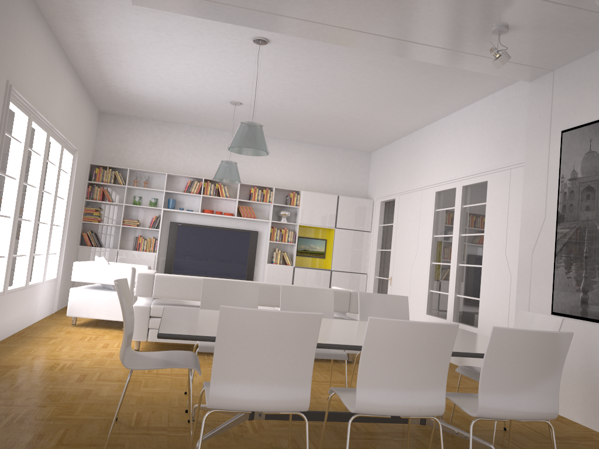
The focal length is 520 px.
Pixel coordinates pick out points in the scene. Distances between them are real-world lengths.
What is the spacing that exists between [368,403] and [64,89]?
20.1ft

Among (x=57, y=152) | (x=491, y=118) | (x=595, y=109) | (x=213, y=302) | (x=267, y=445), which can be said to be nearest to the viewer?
(x=267, y=445)

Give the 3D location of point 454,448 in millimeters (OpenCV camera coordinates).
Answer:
(1045, 1585, 3503)

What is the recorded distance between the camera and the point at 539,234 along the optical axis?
206 inches

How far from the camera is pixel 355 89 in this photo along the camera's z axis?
6987 mm

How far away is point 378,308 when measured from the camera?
4.60 meters

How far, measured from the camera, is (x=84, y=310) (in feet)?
22.1

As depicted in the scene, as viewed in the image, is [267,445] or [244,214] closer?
[267,445]

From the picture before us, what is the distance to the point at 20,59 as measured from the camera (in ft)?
16.5

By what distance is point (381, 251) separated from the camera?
1005 centimetres

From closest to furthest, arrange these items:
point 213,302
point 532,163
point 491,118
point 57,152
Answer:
1. point 213,302
2. point 532,163
3. point 491,118
4. point 57,152

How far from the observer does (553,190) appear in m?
5.10

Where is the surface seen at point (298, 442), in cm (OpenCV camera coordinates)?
(-1, 146, 332)

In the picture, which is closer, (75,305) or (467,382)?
(467,382)

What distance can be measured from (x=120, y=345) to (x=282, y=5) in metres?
4.00

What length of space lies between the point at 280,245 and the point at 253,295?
19.1 ft

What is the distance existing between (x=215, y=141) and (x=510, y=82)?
224 inches

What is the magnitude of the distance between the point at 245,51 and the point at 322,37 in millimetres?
1323

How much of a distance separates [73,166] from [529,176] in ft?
20.9

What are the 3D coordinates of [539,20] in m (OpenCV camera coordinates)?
(1.99, -1.60, 4.31)

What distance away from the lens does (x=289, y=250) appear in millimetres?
10175

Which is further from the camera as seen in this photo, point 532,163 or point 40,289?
point 40,289

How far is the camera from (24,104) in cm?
529
